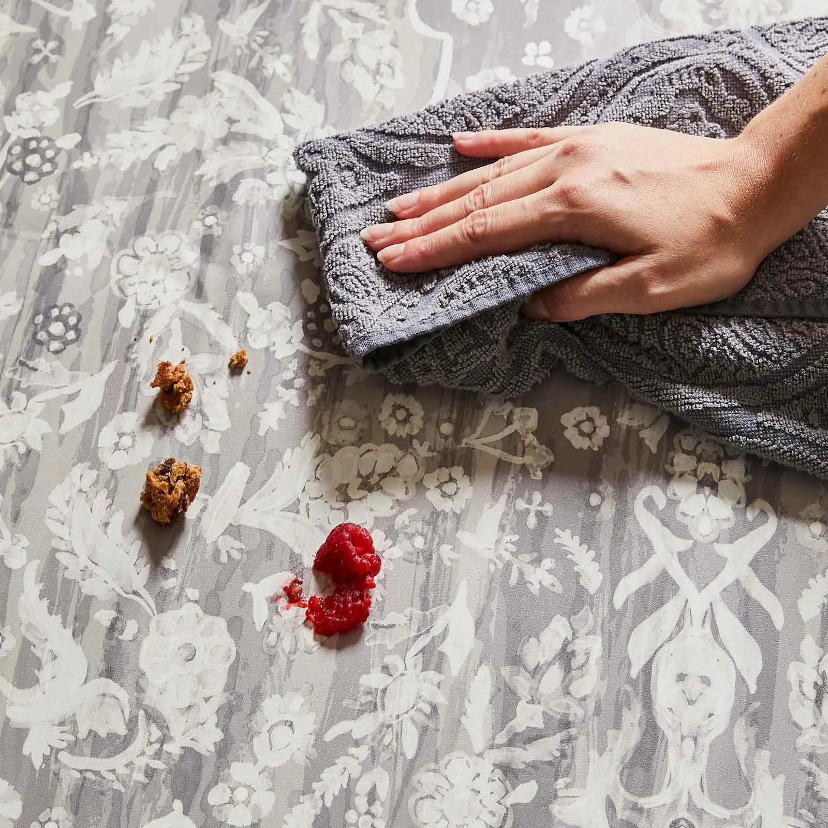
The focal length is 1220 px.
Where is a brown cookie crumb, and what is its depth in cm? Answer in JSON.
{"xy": [171, 489], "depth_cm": 49.7}
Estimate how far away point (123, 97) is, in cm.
57.4
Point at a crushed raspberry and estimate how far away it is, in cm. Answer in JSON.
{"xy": [346, 578], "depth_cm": 49.2}
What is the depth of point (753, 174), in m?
0.489
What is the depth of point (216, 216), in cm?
55.0
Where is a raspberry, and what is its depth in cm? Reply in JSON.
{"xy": [348, 555], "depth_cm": 48.8}
